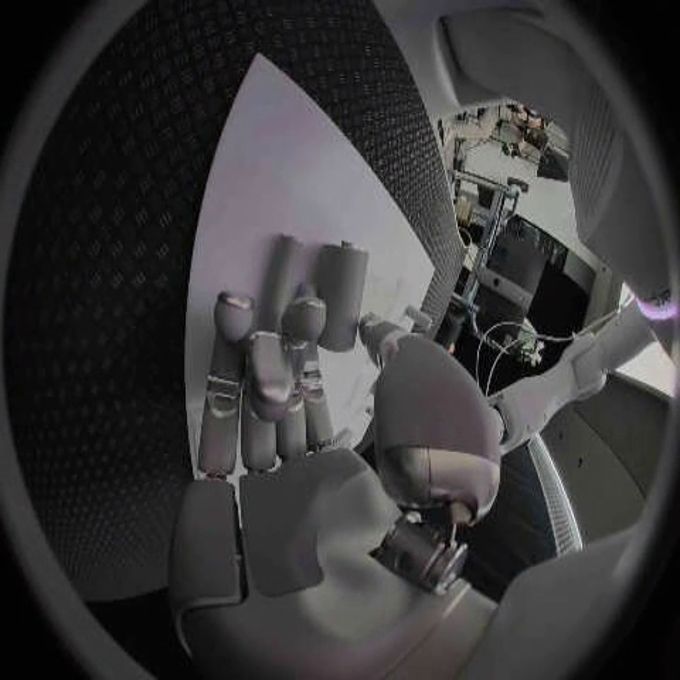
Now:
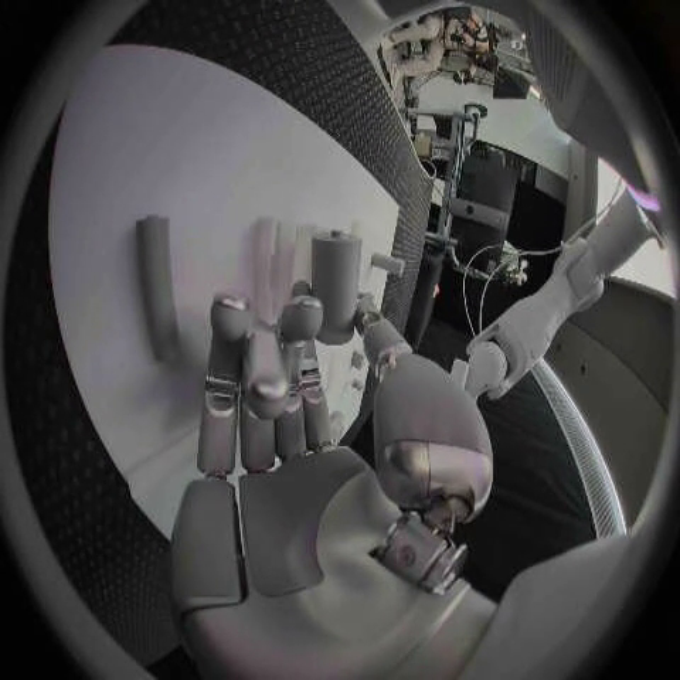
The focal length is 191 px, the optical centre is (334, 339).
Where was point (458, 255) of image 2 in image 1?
[478, 322]
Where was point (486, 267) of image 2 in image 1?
[503, 340]
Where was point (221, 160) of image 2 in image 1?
[330, 207]
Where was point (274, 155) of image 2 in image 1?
[361, 213]
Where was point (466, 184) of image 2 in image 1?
[497, 257]
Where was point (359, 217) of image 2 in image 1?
[403, 272]
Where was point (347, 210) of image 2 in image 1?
[396, 265]
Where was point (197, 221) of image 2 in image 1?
[306, 244]
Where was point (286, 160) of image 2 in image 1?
[367, 219]
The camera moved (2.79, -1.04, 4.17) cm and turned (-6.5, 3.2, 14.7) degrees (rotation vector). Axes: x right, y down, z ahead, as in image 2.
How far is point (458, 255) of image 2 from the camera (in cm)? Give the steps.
In image 1: (478, 322)
Lens distortion: too large to triangulate
Depth by eye ≈ 94.5 cm
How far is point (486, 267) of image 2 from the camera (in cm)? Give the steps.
In image 1: (503, 340)
Lens distortion: too large to triangulate
Depth by eye ≈ 92.2 cm
